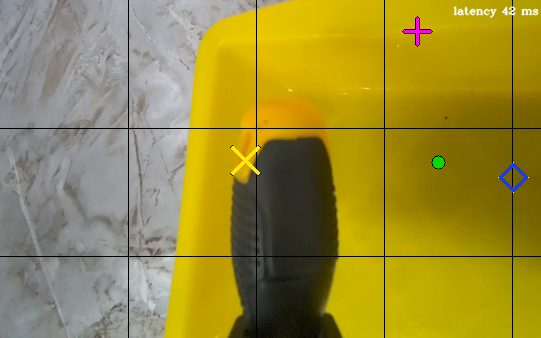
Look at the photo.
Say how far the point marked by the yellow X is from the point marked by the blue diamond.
0.122 metres

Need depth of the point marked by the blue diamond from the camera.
0.136 metres

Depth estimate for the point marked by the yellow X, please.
0.077 metres

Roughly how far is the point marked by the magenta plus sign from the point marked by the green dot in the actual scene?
0.075 metres

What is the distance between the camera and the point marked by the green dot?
0.150 metres

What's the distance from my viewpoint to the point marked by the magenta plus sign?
0.093 metres

